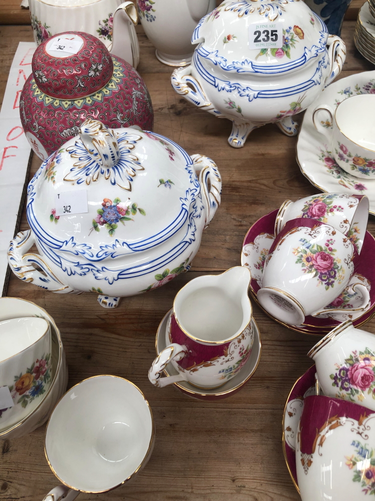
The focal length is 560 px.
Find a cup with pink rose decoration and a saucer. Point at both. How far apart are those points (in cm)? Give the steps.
Cup with pink rose decoration: pixel (308, 271), depth ≈ 46.6 cm
Saucer: pixel (294, 417), depth ≈ 45.3 cm
Difference across the image ≈ 11.9 cm
Depth difference = 46.6 - 45.3 = 1.3 cm
Total distance = sqrt(difference across the image^2 + depth difference^2) = sqrt(11.9^2 + 1.3^2) = 12.0 cm
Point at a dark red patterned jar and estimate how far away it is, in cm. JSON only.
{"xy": [79, 92], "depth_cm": 52.4}
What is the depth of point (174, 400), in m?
0.51
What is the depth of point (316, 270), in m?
0.47
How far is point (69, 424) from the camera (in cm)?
46.7
